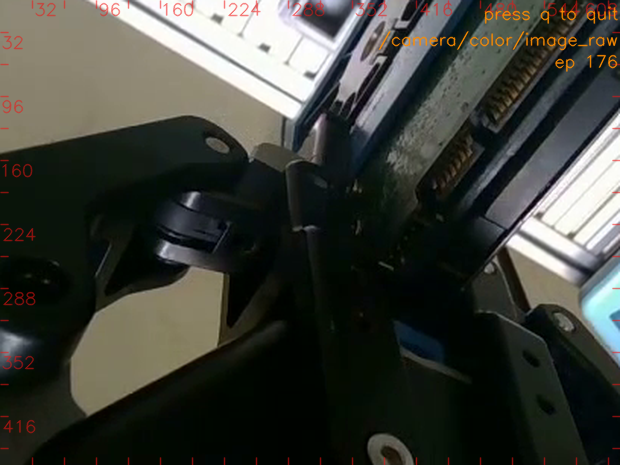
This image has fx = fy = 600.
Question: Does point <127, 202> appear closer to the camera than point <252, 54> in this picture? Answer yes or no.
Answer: Yes

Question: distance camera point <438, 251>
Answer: ~0.111 metres

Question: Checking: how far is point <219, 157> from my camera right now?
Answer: ~0.109 metres

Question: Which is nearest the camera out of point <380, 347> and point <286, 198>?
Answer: Point <380, 347>

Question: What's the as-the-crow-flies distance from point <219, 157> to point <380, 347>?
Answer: ~0.046 metres

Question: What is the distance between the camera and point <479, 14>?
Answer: ~0.114 metres

